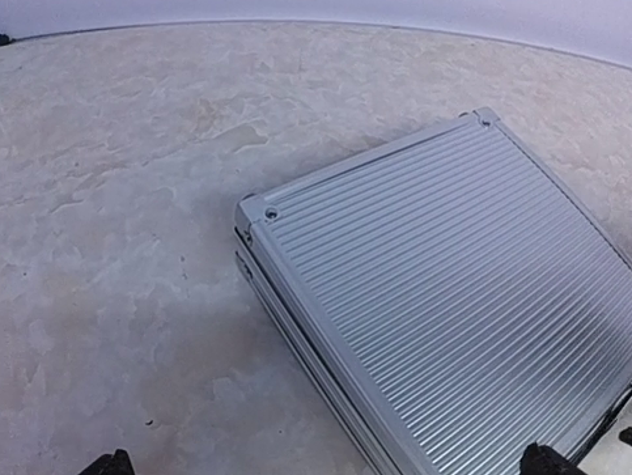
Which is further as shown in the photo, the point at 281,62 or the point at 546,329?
the point at 281,62

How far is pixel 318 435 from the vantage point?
9.43 inches

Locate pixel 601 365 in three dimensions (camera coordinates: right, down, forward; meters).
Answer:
(0.154, 0.068, 0.210)

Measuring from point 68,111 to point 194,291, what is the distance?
227 millimetres

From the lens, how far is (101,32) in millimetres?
448

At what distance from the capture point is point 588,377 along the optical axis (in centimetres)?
20.5

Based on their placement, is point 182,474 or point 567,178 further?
point 567,178

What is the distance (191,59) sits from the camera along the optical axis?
1.390ft

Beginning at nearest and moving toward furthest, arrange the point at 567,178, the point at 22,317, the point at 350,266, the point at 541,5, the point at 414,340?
the point at 414,340 → the point at 350,266 → the point at 22,317 → the point at 567,178 → the point at 541,5

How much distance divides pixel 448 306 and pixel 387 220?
58mm

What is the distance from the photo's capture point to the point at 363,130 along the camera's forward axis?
15.13 inches

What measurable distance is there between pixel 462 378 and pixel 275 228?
120 mm

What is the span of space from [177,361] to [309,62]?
1.032 feet

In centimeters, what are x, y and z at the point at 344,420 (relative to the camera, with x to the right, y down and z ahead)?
(1.5, 9.7, 23.3)

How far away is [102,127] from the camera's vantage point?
360 mm

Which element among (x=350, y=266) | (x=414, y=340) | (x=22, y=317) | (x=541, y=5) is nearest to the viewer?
(x=414, y=340)

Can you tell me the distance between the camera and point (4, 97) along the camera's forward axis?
380 mm

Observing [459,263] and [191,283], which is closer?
[459,263]

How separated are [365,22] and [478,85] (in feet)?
0.557

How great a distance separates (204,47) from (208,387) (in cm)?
34.1

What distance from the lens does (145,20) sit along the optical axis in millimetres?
490

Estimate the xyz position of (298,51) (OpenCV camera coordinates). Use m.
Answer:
(-0.017, -0.189, 0.446)

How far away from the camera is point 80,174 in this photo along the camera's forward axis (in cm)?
32.9
